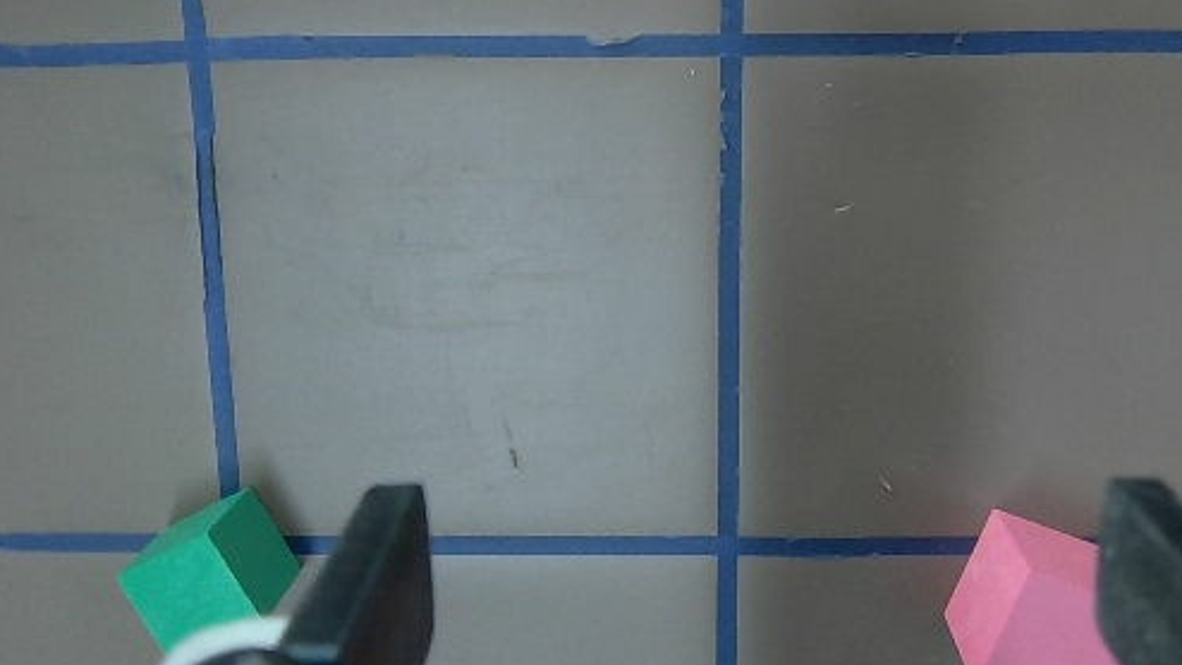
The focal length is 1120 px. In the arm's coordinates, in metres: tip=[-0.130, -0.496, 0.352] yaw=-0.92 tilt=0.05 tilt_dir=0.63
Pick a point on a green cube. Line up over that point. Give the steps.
Green cube: at (223, 565)
Where the gripper would land: (725, 195)
Offset right in the image ≈ -0.219 m
Offset up in the image ≈ -0.152 m
Image right, in the arm's axes = (cos(yaw), sin(yaw)) = (cos(-0.92), sin(-0.92)) = (0.606, -0.796)
Image up, in the arm's axes = (-sin(yaw), cos(yaw)) = (0.796, 0.606)
Move = offset right × image right + offset up × image up = -0.219 × (0.606, -0.796) + (-0.152) × (0.796, 0.606) = (-0.254, 0.082) m
Target = tip + move = (-0.130, -0.496) + (-0.254, 0.082) = (-0.384, -0.414) m
Distance to move = √((-0.254)² + 0.082²) = 0.267 m
Lined up before the move (within 0.02 m)? 0.267 ≥ 0.02, so no
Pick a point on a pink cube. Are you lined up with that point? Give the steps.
Pink cube: at (1022, 620)
Where the gripper would land: (725, 195)
Offset right in the image ≈ 0.123 m
Offset up in the image ≈ -0.174 m
Image right, in the arm's axes = (cos(yaw), sin(yaw)) = (cos(-0.92), sin(-0.92)) = (0.606, -0.796)
Image up, in the arm's axes = (-sin(yaw), cos(yaw)) = (0.796, 0.606)
Move = offset right × image right + offset up × image up = 0.123 × (0.606, -0.796) + (-0.174) × (0.796, 0.606) = (-0.064, -0.203) m
Target = tip + move = (-0.130, -0.496) + (-0.064, -0.203) = (-0.194, -0.699) m
Distance to move = √((-0.064)² + (-0.203)²) = 0.213 m
Lined up (within 0.02 m)? 0.213 ≥ 0.02, so no
